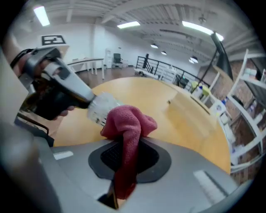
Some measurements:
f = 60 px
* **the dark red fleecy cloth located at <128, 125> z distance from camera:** 9.0 cm
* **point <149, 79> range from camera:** 54.7 cm
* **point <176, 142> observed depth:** 15.0 cm
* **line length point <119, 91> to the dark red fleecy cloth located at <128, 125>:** 25.5 cm
